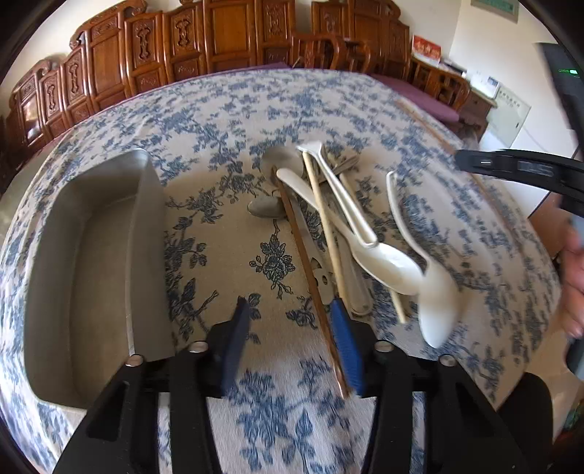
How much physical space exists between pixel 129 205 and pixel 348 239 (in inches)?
8.43

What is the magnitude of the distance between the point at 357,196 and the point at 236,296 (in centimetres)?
14.4

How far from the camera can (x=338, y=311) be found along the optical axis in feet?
0.34

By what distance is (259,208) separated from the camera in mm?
187

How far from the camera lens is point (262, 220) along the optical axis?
184 millimetres

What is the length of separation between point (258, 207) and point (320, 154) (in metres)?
0.08

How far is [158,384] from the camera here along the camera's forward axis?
6.0cm

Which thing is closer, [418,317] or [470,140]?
[418,317]

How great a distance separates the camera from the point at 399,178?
0.758 feet

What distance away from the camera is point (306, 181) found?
0.699ft

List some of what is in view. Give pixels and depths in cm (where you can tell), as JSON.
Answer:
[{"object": "dark brown chopstick", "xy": [299, 241], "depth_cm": 17.4}, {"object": "metal tray", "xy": [91, 263]}]

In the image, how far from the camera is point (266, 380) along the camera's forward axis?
0.12 meters

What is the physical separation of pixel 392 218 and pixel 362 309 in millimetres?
97

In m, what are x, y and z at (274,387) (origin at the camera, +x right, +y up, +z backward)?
(-0.010, -0.084, -0.117)

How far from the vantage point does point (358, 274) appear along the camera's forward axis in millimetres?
162

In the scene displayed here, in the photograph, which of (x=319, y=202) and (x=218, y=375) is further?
(x=319, y=202)

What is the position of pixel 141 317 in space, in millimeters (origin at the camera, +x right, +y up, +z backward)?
(-76, -35, -92)

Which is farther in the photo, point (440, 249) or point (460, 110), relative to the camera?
point (460, 110)
